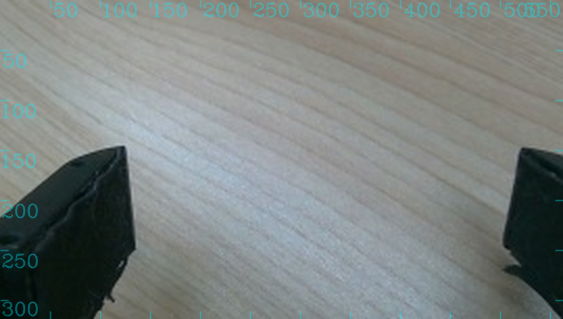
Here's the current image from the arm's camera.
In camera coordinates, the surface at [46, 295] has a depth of 6.3 centimeters.
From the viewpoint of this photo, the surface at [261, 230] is 11.7 centimeters away.
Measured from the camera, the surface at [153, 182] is 12.5 centimeters away.
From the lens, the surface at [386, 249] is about 11.2 centimeters away.
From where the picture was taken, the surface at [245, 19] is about 14.5 centimeters away.
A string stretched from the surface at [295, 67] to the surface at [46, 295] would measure 9.4 centimeters.
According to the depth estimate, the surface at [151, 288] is 11.3 centimeters from the camera.
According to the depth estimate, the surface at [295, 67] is 13.6 centimeters from the camera.
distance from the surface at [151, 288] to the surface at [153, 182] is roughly 2.8 centimeters
